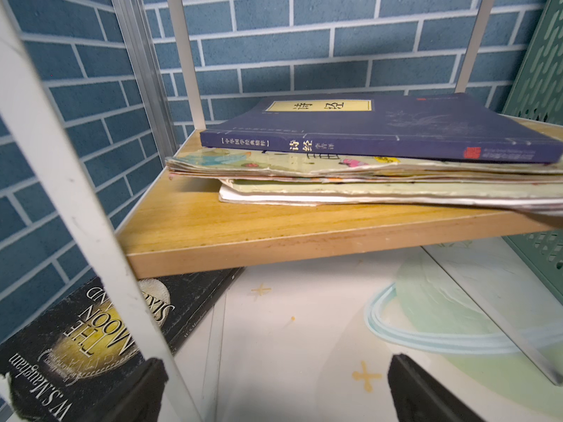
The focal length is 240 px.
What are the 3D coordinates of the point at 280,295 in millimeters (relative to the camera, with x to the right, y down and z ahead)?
(-2, 94, 273)

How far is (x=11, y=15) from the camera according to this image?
25.1cm

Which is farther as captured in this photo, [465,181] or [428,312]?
[428,312]

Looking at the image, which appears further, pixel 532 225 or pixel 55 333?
pixel 55 333

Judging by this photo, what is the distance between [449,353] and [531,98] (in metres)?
0.347

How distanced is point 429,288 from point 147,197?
0.299 m

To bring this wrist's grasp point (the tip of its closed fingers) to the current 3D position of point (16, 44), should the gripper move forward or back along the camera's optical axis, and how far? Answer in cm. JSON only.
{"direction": "back", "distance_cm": 3.7}

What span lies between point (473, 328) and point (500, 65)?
0.366 m

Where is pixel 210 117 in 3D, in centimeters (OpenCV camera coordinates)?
(-13.3, -16.1, 44.6)

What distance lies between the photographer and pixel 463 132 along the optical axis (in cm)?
13.2

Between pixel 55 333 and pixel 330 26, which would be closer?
pixel 55 333

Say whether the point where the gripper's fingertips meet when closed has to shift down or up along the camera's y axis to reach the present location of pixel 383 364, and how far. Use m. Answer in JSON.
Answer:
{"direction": "down", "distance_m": 0.072}

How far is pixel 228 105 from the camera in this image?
0.433m

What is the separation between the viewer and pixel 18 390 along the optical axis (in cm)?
18.0

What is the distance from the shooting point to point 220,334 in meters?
0.234

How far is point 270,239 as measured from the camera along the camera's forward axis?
0.091 m

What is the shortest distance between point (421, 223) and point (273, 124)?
0.352 feet

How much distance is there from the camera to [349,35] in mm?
366

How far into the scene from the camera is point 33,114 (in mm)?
58

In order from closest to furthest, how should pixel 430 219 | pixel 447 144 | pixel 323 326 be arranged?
1. pixel 430 219
2. pixel 447 144
3. pixel 323 326

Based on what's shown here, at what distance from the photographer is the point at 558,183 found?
0.103 metres

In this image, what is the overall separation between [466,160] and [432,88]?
1.135 ft

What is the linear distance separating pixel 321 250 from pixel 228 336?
7.30 inches

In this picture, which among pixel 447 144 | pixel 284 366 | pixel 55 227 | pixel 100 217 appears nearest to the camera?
pixel 100 217

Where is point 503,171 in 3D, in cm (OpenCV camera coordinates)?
(10.1, -1.7, 11.1)

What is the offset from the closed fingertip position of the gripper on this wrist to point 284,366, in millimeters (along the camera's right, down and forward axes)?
(4, 76, 115)

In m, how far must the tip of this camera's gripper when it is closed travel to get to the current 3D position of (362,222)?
0.062
